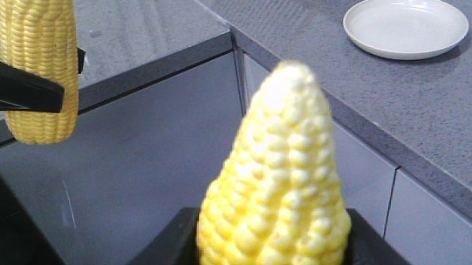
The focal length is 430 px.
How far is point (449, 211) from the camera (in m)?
0.56
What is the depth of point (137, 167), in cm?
86.4
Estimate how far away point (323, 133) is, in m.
0.10
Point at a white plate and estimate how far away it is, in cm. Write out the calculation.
Pixel: (399, 27)
Opposite edges: (344, 27), (468, 27)
Size in pixels = 468 − 344 = 124 px
Physical size ≈ 20.5 cm
Distance from the camera = focal length × physical size ÷ size in pixels = 430 × 20.5 ÷ 124 = 71.1 cm
